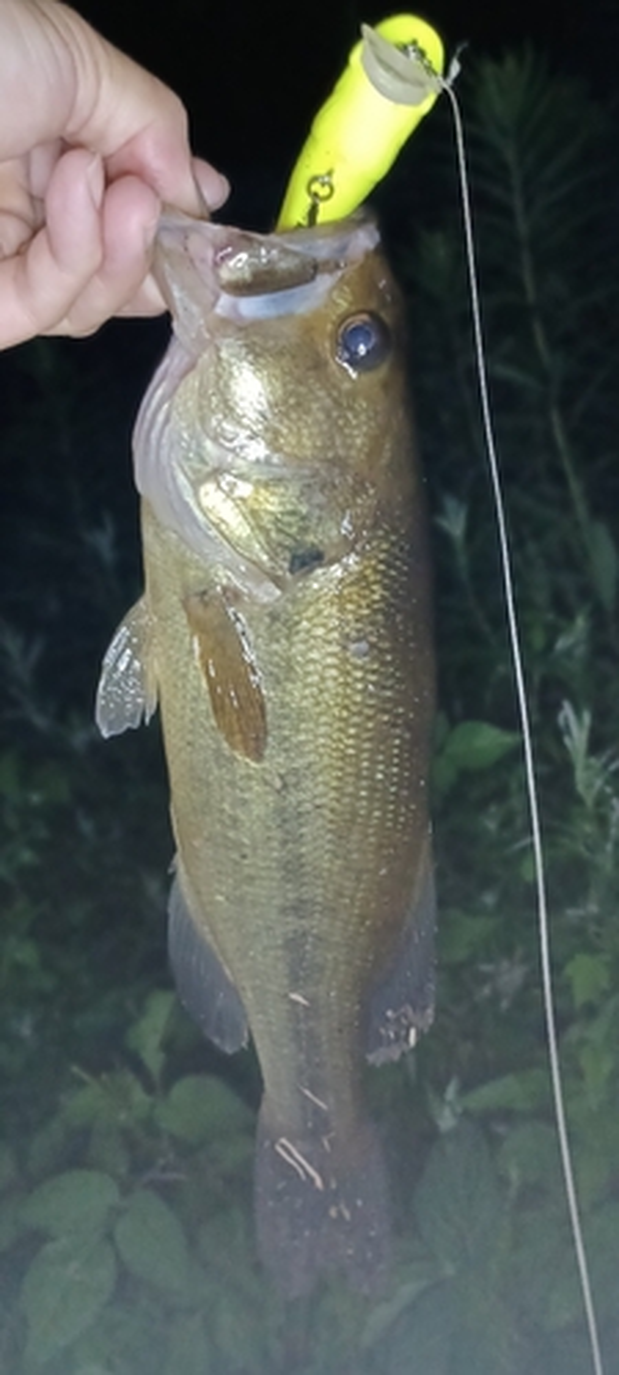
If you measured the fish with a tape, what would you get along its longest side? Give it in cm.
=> A ruler laid along the fish would read about 32.9 cm.
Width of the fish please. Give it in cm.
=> The real width of the fish is roughly 10.4 cm.
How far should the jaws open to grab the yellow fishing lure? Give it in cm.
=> Side to side, the width of the yellow fishing lure is about 2.4 cm.
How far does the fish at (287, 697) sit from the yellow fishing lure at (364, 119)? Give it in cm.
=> A straight line from the yellow fishing lure at (364, 119) to the fish at (287, 697) would be 17.6 cm long.
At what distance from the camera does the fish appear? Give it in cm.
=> From where the picture was taken, the fish is about 58.4 cm away.
